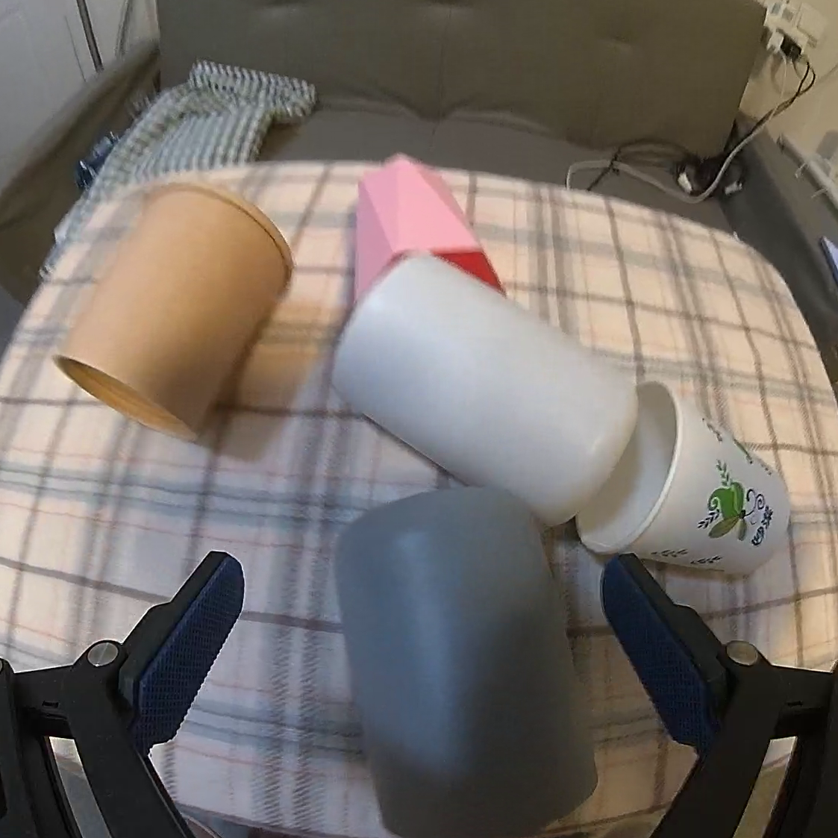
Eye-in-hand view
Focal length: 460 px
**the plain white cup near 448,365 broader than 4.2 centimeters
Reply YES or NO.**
YES

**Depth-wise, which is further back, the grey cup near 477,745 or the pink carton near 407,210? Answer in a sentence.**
Ranking the grey cup near 477,745 and the pink carton near 407,210 by depth, the farther comes out as the pink carton.

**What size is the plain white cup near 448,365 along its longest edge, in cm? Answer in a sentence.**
At full length, the plain white cup near 448,365 measures close to 10.1 centimeters.

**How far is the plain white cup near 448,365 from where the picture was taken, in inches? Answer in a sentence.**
In this image, the depth of the plain white cup near 448,365 is roughly 5.9 inches.

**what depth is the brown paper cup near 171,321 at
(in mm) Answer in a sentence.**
The distance between the lens and the brown paper cup near 171,321 is 147 millimeters.

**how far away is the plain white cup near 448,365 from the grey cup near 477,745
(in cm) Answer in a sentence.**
A string stretched from the grey cup near 477,745 to the plain white cup near 448,365 would measure 11.4 centimeters.

